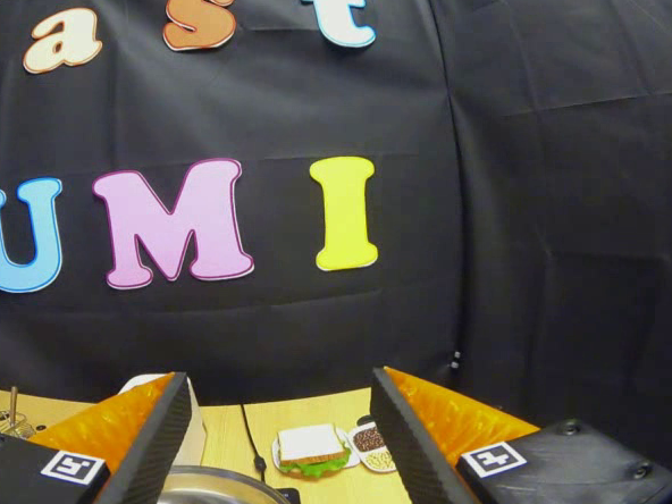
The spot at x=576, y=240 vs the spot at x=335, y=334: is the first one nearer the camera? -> yes
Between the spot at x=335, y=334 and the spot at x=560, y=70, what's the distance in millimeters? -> 982
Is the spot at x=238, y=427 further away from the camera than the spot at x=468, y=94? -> no
